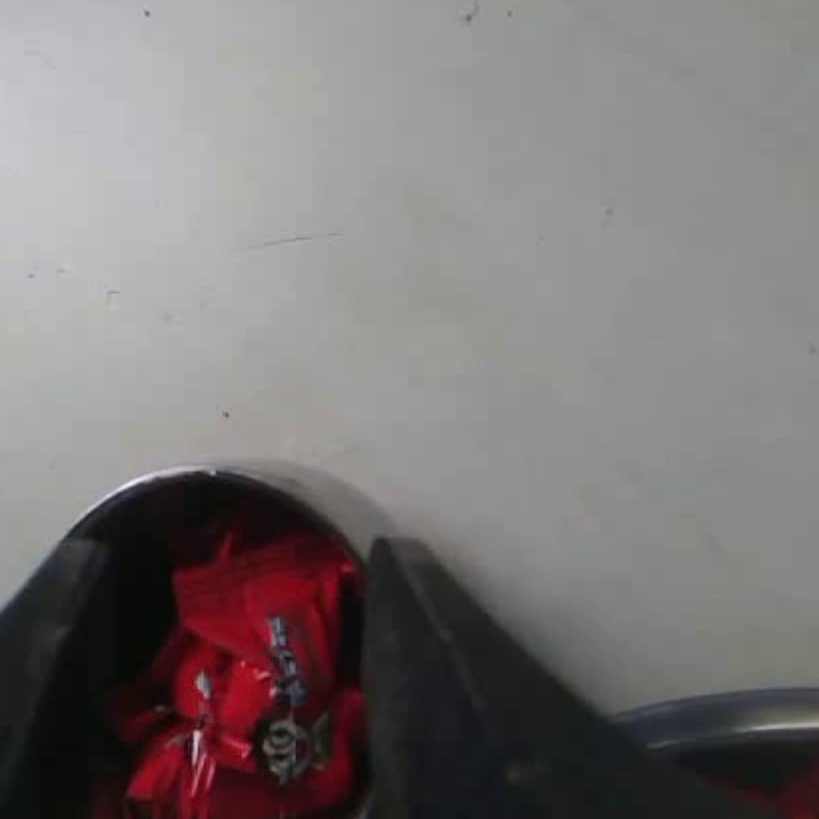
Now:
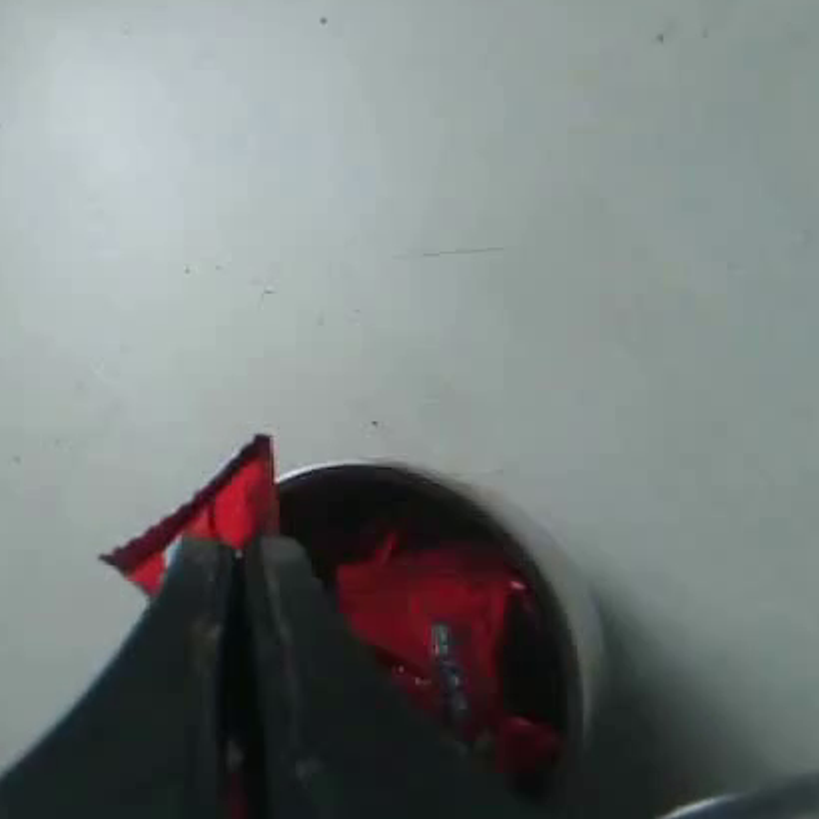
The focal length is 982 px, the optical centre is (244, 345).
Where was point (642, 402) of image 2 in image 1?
[472, 373]
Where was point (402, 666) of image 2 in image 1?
[243, 660]
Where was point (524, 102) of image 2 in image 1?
[345, 90]
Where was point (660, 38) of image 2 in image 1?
[466, 21]
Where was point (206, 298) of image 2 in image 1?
[51, 304]
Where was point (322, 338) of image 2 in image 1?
[169, 335]
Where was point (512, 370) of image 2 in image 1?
[351, 352]
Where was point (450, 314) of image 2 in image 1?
[290, 302]
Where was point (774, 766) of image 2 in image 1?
[610, 704]
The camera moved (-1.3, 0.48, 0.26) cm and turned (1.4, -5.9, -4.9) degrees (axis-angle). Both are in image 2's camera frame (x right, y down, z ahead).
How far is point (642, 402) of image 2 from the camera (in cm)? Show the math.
Match in image 1: (472, 373)
Lens distortion: small
Corrected for the turn = (472, 373) rotated by (-1.4, 5.9, 4.9) degrees = (577, 423)
Parallax in x = 577 − 642 = -65 px
Pixels from centre = 577 − 244 = 333 px
Depth = (focal length × move right − pixels from centre × move ahead) / parallax = (982 × (-1.3) − 333 × 0.26) / (-65) = (-1276.6 − 86.58) / (-65) = -1363.18 / (-65) = 21.0 cm
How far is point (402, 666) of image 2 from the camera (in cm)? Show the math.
Match in image 1: (243, 660)
Lens distortion: small
Corrected for the turn = (243, 660) rotated by (-1.4, 5.9, 4.9) degrees = (316, 691)
Parallax in x = 316 − 402 = -86 px
Pixels from centre = 316 − 244 = 72 px
Depth = (focal length × move right − pixels from centre × move ahead) / parallax = (982 × (-1.3) − 72 × 0.26) / (-86) = (-1276.6 − 18.72) / (-86) = -1295.32 / (-86) = 15.1 cm
